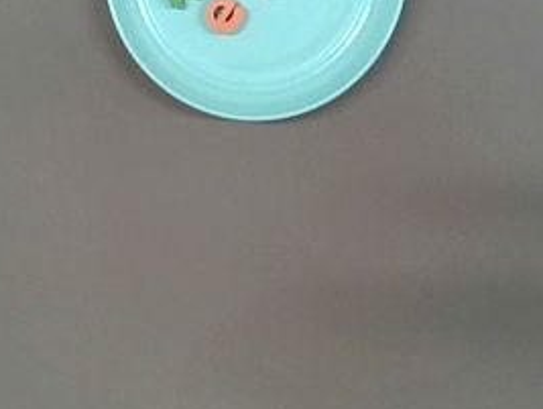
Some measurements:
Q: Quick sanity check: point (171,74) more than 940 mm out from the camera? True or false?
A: False
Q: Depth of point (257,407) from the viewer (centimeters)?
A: 63
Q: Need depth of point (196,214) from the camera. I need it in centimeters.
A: 58
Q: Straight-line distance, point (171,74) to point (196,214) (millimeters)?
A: 108
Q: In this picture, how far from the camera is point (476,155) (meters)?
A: 0.57
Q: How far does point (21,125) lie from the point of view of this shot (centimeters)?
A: 55
